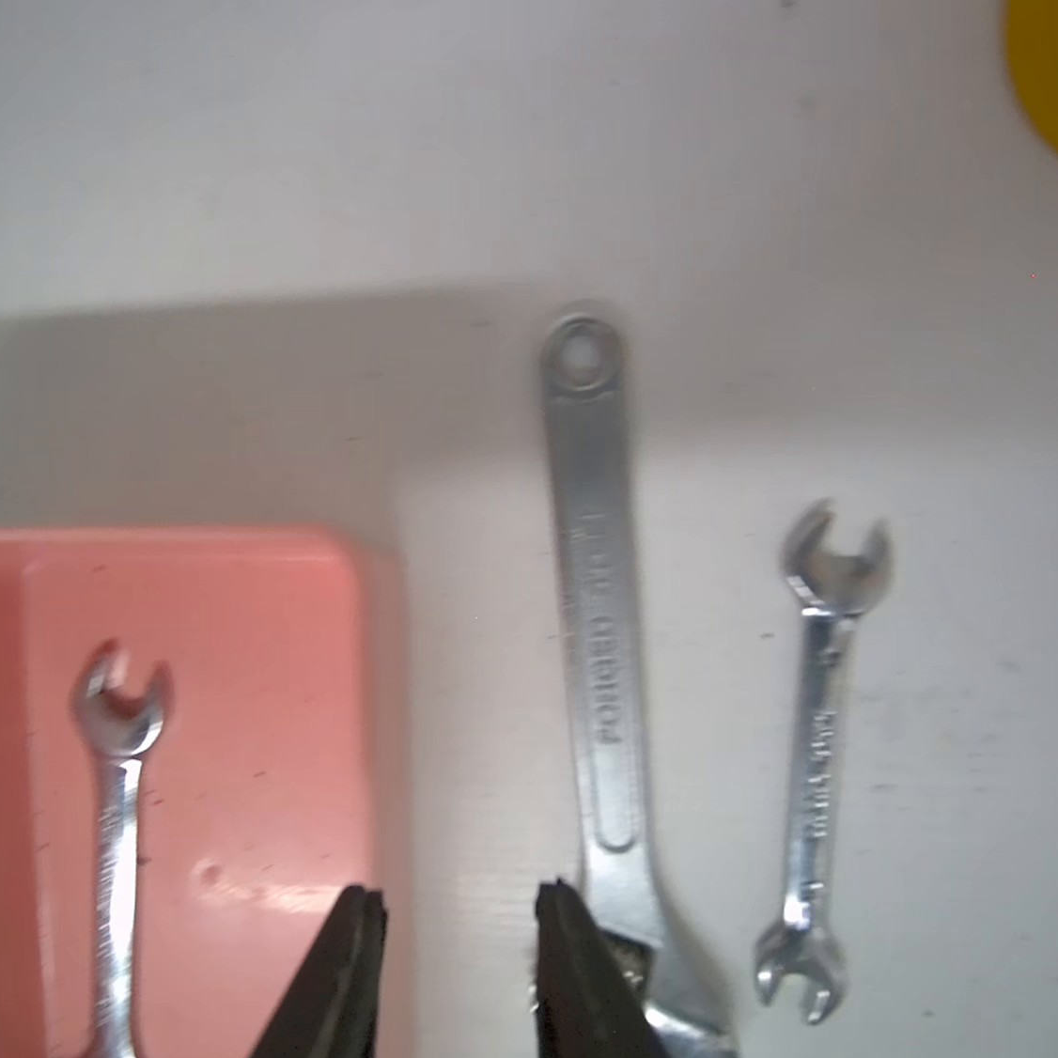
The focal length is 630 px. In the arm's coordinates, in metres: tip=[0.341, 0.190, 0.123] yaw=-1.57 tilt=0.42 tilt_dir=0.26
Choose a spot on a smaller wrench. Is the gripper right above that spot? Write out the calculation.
Smaller wrench: at (116, 722)
Going straight down, the gripper lands at: (486, 700)
Error right in the image ≈ -0.132 m
Error up in the image ≈ -0.011 m
Image right, in the arm's axes = (cos(yaw), sin(yaw)) = (cos(-1.57), sin(-1.57)) = (0.001, -1.000)
Image up, in the arm's axes = (-sin(yaw), cos(yaw)) = (1.000, 0.001)
Move = error right × image right + error up × image up = -0.132 × (0.001, -1.000) + (-0.011) × (1.000, 0.001) = (-0.011, 0.132) m
Goal = tip + move = (0.341, 0.190) + (-0.011, 0.132) = (0.330, 0.322) m
Distance to move = √((-0.011)² + 0.132²) = 0.132 m
Lined up (within 0.02 m)? 0.132 ≥ 0.02, so no
